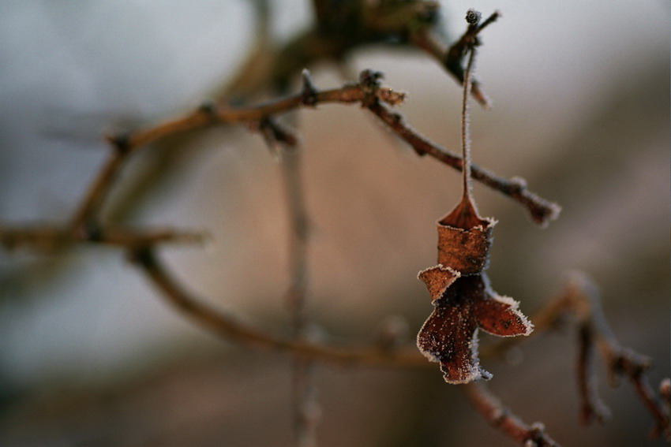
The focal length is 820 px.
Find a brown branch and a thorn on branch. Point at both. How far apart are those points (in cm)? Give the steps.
Brown branch: at (285, 106), depth: about 17.6 cm
Thorn on branch: at (275, 134), depth: about 18.4 cm
Gap across the image: about 0.6 cm
Depth gap = 18.4 - 17.6 = 0.8 cm
Distance = sqrt(gap across the image^2 + depth gap^2) = sqrt(0.6^2 + 0.8^2) = 1.0 cm
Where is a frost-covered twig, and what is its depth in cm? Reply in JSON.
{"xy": [608, 348], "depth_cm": 20.9}
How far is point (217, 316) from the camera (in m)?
0.267
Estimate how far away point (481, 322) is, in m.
0.150
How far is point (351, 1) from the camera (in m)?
0.249
